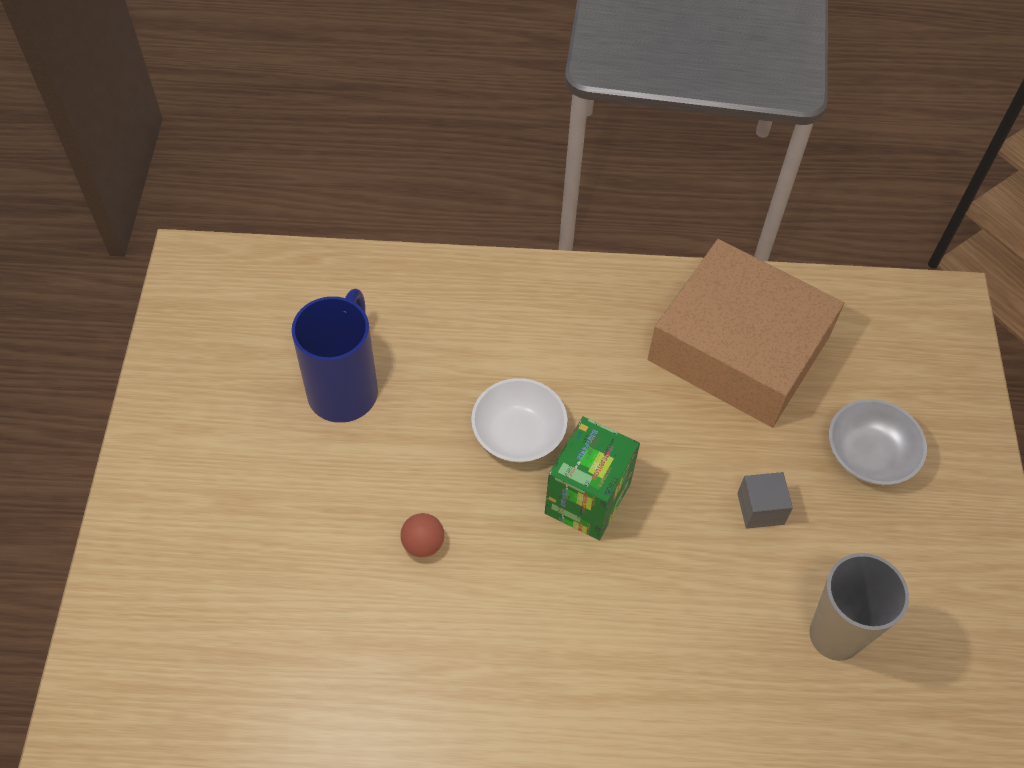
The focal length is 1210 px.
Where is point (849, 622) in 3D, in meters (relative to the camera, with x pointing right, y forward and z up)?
(0.270, 0.967, -0.191)

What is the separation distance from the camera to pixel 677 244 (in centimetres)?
242.5

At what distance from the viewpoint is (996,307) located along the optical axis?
2.352 m

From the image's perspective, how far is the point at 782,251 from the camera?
2422mm

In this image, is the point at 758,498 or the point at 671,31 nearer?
the point at 758,498

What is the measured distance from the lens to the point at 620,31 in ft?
6.832

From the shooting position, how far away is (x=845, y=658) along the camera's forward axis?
1052mm

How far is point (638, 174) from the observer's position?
252.0cm

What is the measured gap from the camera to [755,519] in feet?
3.630

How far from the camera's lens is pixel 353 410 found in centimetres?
115.9

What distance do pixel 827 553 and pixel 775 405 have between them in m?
0.146

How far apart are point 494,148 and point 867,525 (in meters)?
1.597

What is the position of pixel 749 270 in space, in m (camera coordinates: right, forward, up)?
(0.236, 1.202, 0.113)

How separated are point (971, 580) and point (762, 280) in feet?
1.124

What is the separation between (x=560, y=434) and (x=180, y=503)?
1.181 ft

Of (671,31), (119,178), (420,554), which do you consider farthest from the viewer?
(119,178)

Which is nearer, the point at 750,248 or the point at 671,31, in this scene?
the point at 671,31
